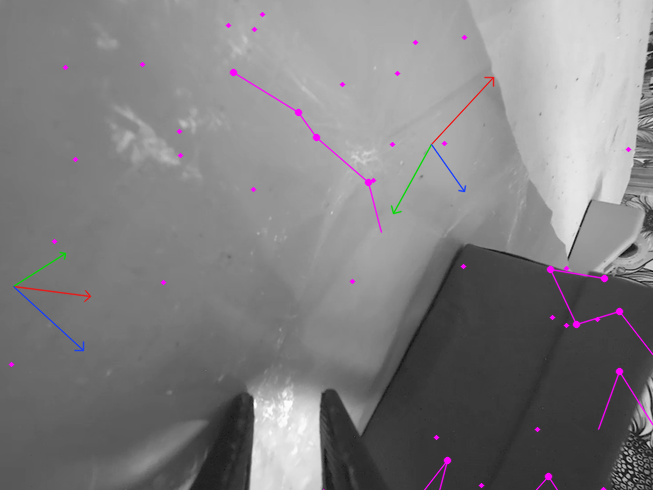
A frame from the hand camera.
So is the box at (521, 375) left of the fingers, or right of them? right
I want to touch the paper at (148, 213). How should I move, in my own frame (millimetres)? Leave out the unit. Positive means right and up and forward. [-30, 63, 0]
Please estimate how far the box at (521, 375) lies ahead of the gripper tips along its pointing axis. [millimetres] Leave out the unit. 20
